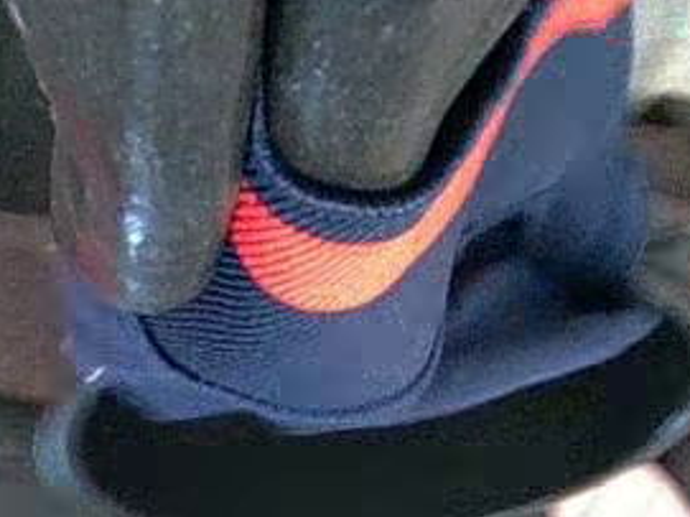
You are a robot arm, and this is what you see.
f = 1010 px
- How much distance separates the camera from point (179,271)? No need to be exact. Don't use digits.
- eight centimetres
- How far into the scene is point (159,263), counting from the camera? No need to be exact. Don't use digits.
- eight centimetres
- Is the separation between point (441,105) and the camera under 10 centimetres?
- yes
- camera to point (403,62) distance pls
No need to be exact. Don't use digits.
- six centimetres
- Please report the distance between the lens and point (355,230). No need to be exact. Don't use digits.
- eight centimetres
